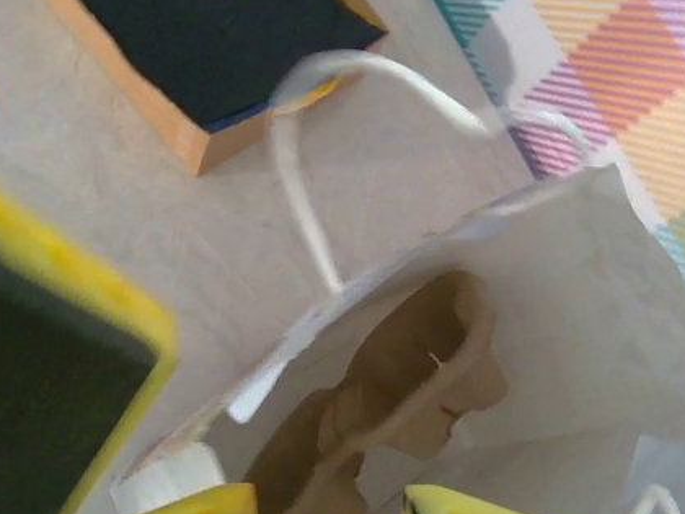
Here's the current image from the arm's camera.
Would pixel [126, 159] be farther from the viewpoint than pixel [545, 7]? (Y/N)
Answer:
N
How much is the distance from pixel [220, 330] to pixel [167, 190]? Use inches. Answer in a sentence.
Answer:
I'd say 4.6 in.
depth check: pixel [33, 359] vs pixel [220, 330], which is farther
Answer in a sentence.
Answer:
Pixel [220, 330] is the farther one.
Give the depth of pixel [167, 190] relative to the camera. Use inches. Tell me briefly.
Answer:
Roughly 19.0 in.
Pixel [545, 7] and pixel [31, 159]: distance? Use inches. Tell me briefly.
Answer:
Approximately 18.4 in.
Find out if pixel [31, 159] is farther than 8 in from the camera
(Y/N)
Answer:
Y
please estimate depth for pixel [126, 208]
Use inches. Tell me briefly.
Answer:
18.3 in, roughly.
